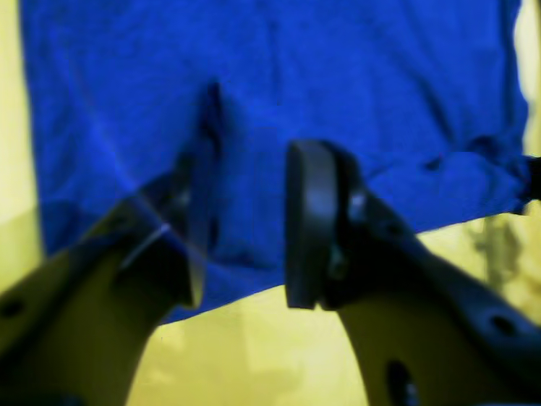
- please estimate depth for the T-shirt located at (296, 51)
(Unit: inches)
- around 9.2 in
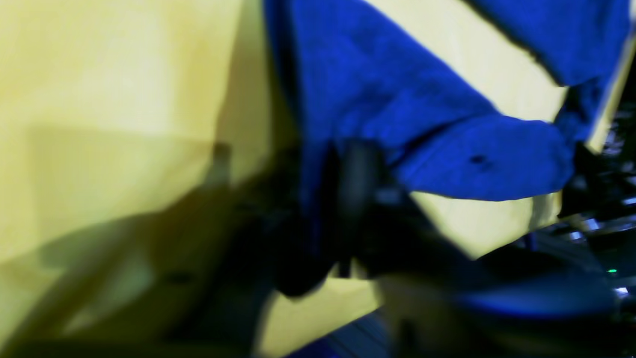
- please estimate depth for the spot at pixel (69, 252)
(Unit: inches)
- around 3.5 in
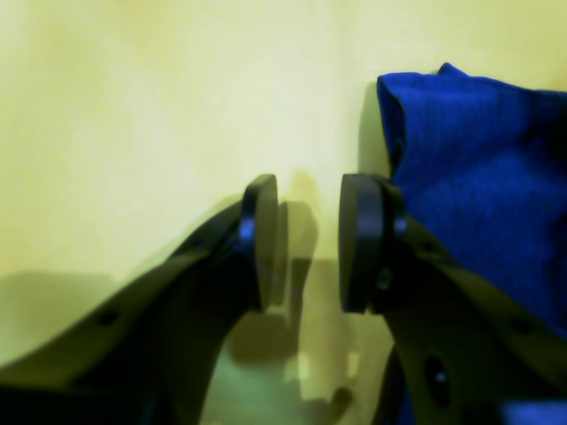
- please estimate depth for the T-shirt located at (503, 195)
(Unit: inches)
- around 5.6 in
